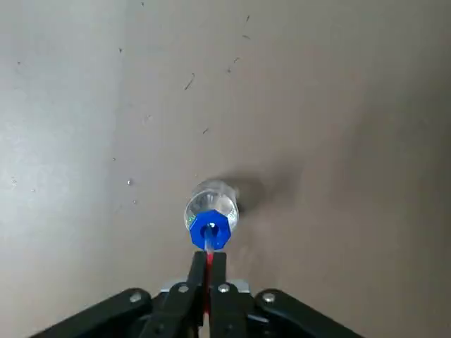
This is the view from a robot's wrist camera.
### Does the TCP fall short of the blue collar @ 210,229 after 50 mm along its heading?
yes

